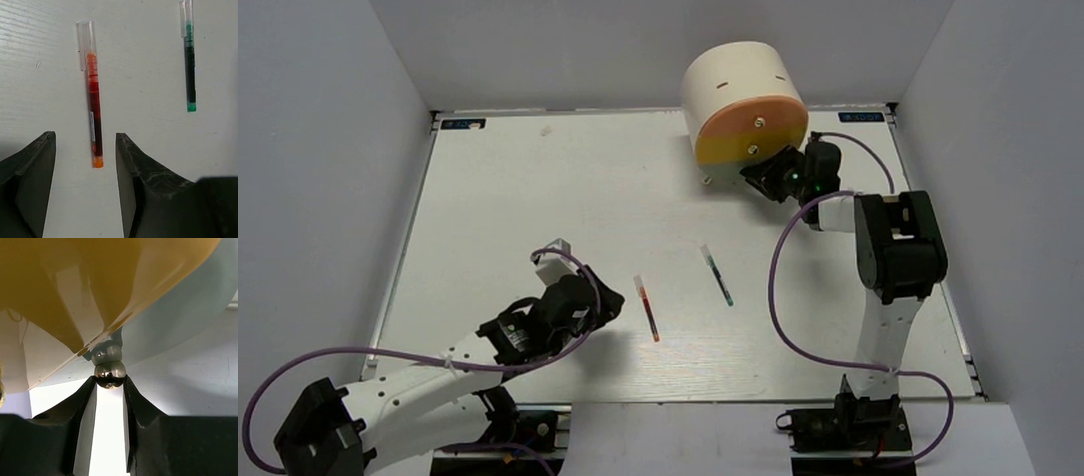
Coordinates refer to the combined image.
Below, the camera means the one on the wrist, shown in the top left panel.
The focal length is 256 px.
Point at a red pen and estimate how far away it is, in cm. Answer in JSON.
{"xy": [93, 114], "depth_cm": 24.4}
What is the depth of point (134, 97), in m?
0.282
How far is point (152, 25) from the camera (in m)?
0.285
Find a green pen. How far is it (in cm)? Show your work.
Location: (189, 61)
Endpoints: (186, 1), (190, 111)
Size in pixels = √((190 − 186)² + (111 − 1)²) = 110 px
Physical size ≈ 14.0 cm
Distance from the camera = focal length × physical size / size in pixels = 256 × 14.0 / 110 = 32.6 cm
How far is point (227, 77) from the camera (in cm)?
39.2
